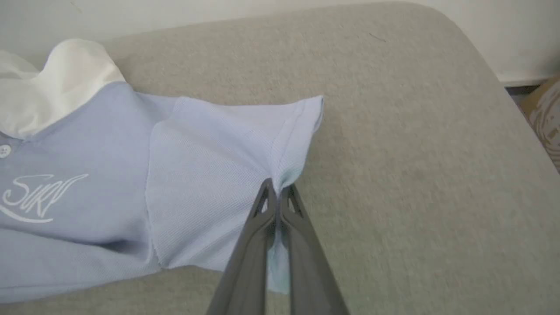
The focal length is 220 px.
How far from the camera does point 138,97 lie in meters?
0.19

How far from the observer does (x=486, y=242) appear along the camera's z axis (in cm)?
14.2

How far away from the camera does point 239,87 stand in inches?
8.27

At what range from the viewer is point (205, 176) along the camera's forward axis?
0.14 m

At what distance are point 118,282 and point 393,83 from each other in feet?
0.90

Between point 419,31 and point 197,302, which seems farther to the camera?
point 419,31

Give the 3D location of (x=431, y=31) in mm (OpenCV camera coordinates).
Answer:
(181, -149, 248)

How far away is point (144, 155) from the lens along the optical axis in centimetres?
15.6

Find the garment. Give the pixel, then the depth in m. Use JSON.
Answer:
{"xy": [88, 174], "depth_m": 0.154}

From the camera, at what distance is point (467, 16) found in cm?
40.3

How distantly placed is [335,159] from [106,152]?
0.18 meters

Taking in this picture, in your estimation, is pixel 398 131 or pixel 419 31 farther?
pixel 419 31

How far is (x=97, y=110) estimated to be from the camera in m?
0.18

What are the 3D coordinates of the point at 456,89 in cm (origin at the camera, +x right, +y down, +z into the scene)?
(17.2, -6.5, 20.3)

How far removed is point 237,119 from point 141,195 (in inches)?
3.22

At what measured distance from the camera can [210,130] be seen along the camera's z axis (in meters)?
0.16

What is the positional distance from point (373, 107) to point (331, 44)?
0.309 feet

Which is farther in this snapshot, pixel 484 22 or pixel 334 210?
pixel 484 22
